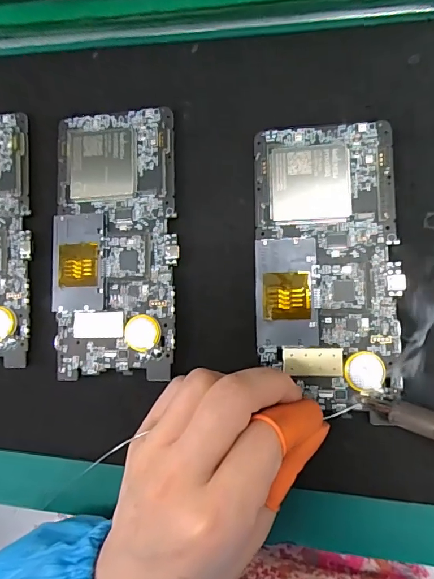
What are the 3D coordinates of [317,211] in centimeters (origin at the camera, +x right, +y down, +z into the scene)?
(5.4, -4.2, 22.2)

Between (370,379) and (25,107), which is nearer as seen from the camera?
(370,379)

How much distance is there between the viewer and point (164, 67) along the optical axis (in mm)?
242

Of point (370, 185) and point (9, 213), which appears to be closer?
point (370, 185)

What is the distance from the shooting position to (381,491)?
0.218 metres

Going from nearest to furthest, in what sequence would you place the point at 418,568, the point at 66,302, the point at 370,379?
the point at 370,379 → the point at 66,302 → the point at 418,568

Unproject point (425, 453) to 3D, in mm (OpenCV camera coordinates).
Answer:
(108, 85, 215)

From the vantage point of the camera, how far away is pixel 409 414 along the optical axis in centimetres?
18.8

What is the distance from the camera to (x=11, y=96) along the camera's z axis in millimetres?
256

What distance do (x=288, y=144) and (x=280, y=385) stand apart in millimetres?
129

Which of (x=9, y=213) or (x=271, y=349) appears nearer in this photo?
(x=271, y=349)

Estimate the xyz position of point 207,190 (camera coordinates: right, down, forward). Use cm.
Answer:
(-0.6, -5.6, 23.8)

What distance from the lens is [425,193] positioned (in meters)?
0.216

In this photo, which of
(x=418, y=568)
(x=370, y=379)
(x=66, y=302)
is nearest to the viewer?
(x=370, y=379)

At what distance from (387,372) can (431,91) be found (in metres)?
0.148

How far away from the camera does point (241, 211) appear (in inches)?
9.21

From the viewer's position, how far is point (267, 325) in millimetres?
219

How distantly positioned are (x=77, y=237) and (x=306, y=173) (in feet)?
0.437

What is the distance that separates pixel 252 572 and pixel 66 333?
20.6 centimetres

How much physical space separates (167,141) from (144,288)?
85 mm

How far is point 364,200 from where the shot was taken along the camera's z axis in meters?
0.218

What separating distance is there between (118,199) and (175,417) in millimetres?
131

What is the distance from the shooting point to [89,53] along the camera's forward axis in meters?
0.251
